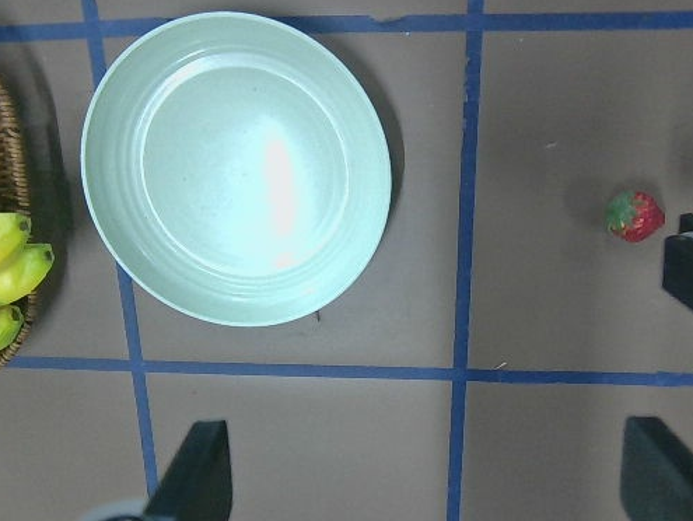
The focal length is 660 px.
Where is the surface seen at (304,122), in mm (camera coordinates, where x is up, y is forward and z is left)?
(87, 419, 26)

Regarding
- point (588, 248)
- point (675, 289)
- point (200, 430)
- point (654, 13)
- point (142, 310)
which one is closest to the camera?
point (200, 430)

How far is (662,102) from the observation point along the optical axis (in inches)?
15.49

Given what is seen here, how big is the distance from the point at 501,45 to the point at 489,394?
0.783 feet

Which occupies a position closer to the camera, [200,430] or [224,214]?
[200,430]

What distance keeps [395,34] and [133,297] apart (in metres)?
0.257

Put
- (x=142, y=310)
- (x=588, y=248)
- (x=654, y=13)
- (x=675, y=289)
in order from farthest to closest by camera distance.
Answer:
1. (x=142, y=310)
2. (x=588, y=248)
3. (x=654, y=13)
4. (x=675, y=289)

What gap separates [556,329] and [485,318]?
0.050 m

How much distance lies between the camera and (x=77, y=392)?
509 mm

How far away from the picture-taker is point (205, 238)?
45.0 centimetres

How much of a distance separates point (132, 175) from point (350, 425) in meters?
0.235

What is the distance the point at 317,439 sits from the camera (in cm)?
49.6

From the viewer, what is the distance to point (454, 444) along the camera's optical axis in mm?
483

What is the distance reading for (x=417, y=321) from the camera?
457 millimetres

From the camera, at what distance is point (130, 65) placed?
1.332 feet

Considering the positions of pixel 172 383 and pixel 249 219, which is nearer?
pixel 249 219

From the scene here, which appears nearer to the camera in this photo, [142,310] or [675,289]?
[675,289]

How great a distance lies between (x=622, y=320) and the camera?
17.25 inches

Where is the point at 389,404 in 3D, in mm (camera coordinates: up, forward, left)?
(-106, 480, -32)

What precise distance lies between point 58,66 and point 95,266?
5.36 inches

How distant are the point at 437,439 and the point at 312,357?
11.2 centimetres

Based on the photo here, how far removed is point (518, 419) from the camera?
1.544ft

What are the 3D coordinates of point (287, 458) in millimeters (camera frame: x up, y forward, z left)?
(-153, 505, 45)
